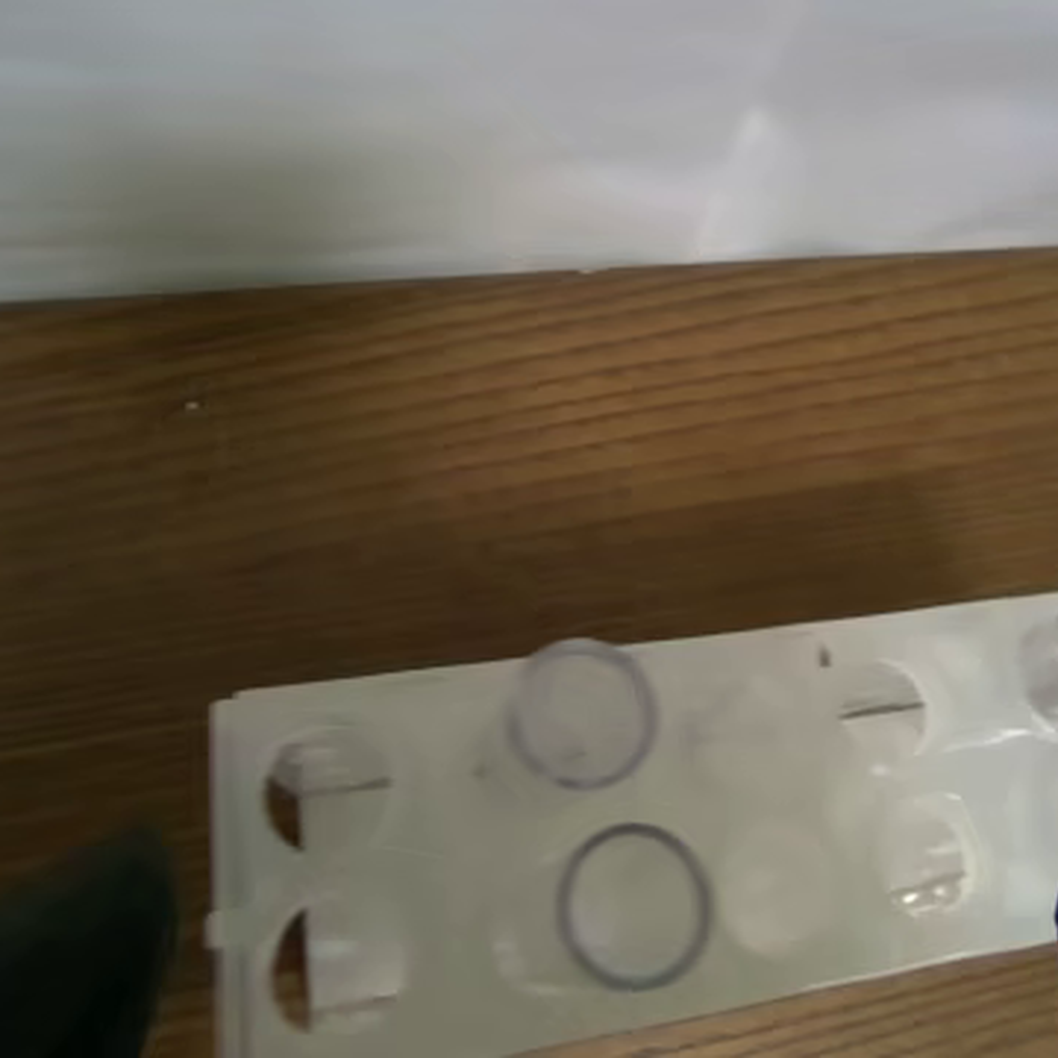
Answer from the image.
the test tubes aperture needed: 2.2 cm
viewer distance to the rack: 14.6 cm
the test tubes @ (580, 715) / the rack @ (786, 800) distance: 3.4 cm
